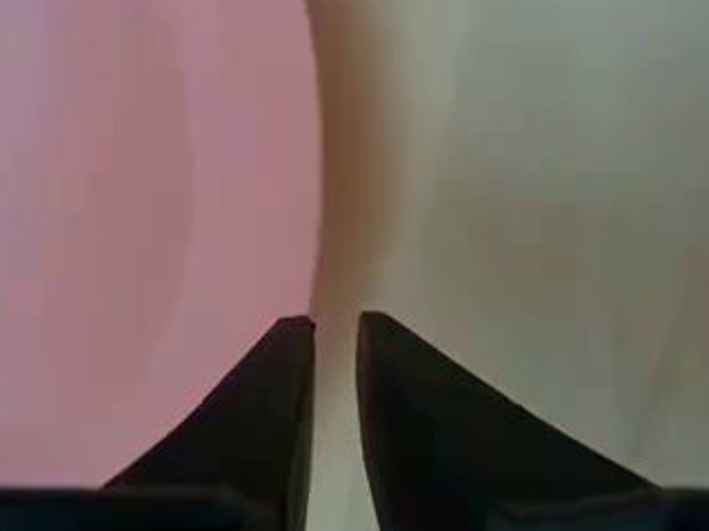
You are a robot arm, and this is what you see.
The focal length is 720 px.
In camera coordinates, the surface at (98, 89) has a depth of 17cm.
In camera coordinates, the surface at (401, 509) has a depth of 8cm.
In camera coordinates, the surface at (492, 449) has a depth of 7cm.
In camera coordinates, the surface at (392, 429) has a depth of 8cm.
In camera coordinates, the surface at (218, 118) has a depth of 16cm.
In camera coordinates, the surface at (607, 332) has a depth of 14cm.
